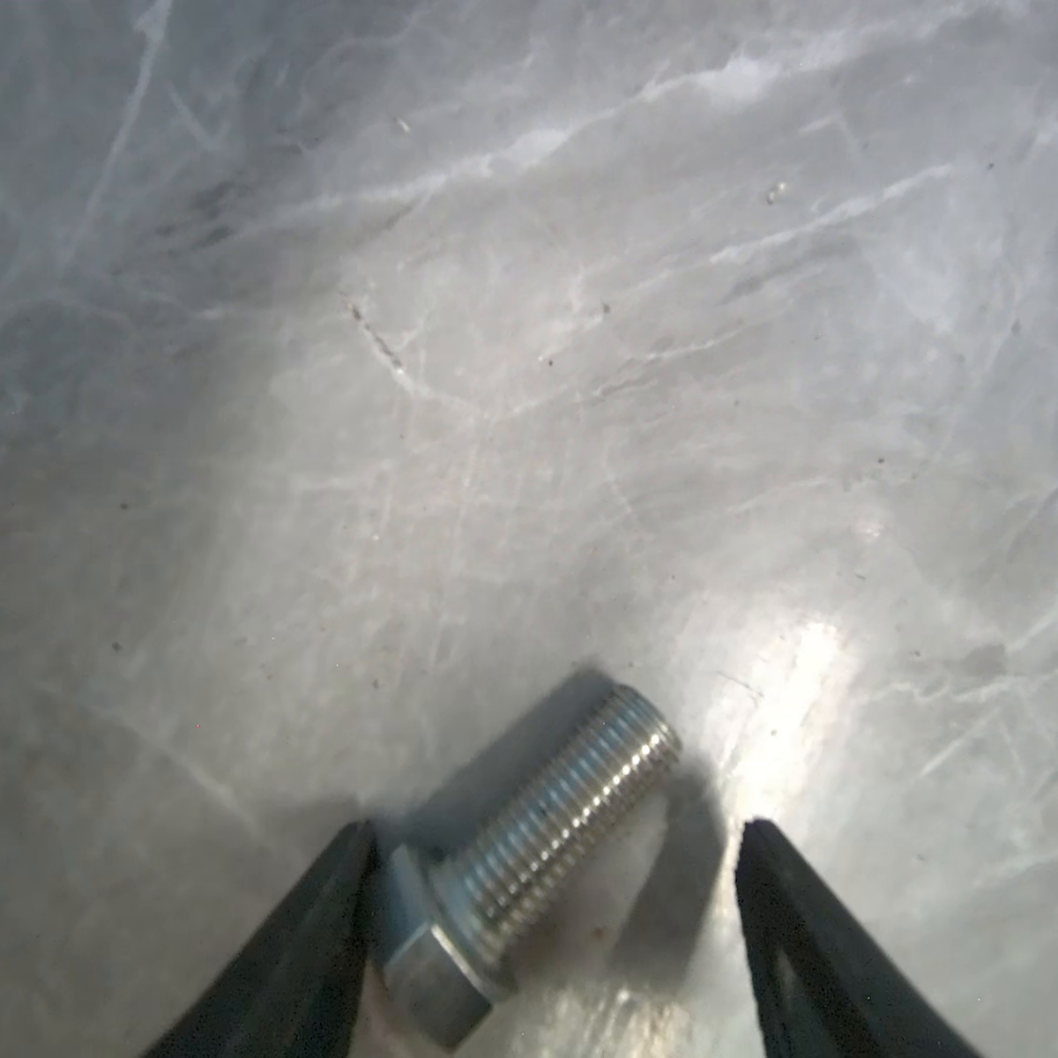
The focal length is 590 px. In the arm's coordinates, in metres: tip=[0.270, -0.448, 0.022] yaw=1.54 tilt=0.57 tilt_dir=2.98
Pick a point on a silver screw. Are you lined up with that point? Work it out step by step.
Silver screw: at (456, 909)
Going straight down, the gripper lands at: (557, 861)
Gap right in the image ~ -0.015 m
Gap up in the image ~ -0.001 m
Image right, in the arm's axes = (cos(yaw), sin(yaw)) = (cos(1.54), sin(1.54)) = (0.031, 1.000)
Image up, in the arm's axes = (-sin(yaw), cos(yaw)) = (-1.000, 0.031)
Move = gap right * image right + gap up * image up = -0.015 * (0.031, 1.000) + (-0.001) * (-1.000, 0.031) = (0.001, -0.015) m
New position = tip + move = (0.270, -0.448) + (0.001, -0.015) = (0.271, -0.463) m
Distance to move = sqrt(0.001**2 + (-0.015)**2) = 0.015 m
Lined up (within 0.02 m)? 0.015 < 0.02, so yes
